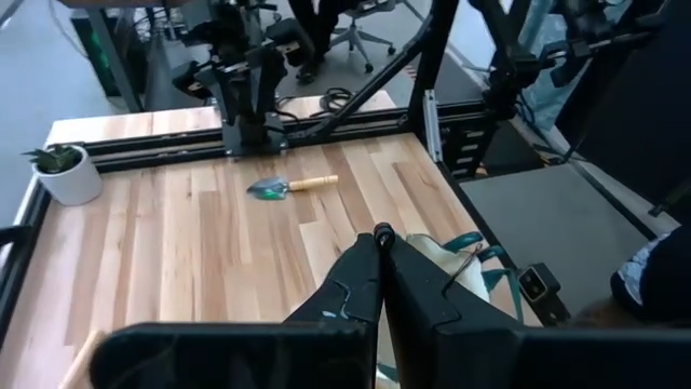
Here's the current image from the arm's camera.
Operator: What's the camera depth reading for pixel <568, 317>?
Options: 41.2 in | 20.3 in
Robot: 20.3 in
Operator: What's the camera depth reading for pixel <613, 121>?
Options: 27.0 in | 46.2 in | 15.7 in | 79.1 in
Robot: 79.1 in
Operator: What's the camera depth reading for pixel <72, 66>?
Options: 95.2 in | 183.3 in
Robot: 95.2 in
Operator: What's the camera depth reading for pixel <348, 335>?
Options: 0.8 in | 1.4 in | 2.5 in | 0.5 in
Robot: 1.4 in
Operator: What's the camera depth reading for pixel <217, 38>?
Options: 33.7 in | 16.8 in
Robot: 16.8 in
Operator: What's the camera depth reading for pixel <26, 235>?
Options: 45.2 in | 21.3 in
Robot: 21.3 in
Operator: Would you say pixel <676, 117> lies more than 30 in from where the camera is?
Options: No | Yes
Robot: Yes
